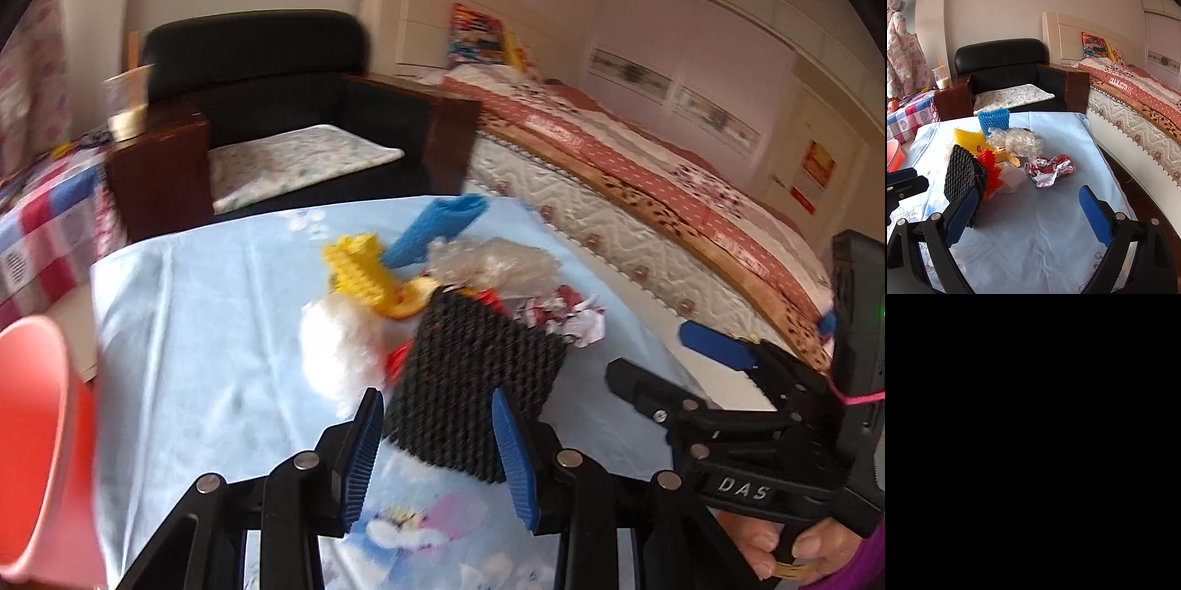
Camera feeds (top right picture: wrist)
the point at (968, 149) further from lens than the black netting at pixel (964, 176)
Yep.
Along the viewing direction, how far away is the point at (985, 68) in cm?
I'd estimate 95.5 cm.
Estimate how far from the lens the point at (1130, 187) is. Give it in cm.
The depth is 71.7 cm.
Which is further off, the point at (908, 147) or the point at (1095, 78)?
The point at (1095, 78), I'd say.
